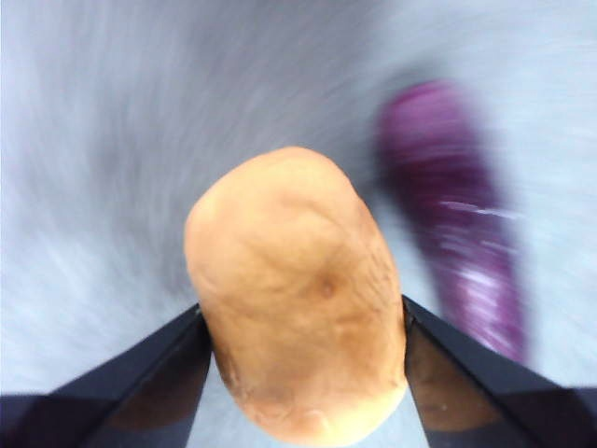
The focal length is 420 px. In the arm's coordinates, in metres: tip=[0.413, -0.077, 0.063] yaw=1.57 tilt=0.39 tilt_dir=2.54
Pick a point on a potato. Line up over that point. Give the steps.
Potato: at (298, 299)
Spot straight below the gripper: (305, 310)
Gap right in the picture ≈ -0.009 m
Gap up in the picture ≈ 0.010 m
Picture right, in the arm's axes = (cos(yaw), sin(yaw)) = (cos(1.57), sin(1.57)) = (0.001, 1.000)
Picture up, in the arm's axes = (-sin(yaw), cos(yaw)) = (-1.000, 0.001)
Move = gap right · picture right + gap up · picture up = -0.009 · (0.001, 1.000) + 0.010 · (-1.000, 0.001) = (-0.010, -0.009) m
Target = tip + move = (0.413, -0.077) + (-0.010, -0.009) = (0.403, -0.086) m
Length of the move = √((-0.010)² + (-0.009)²) = 0.013 m
Lined up before moving (within 0.02 m)? 0.013 < 0.02, so yes
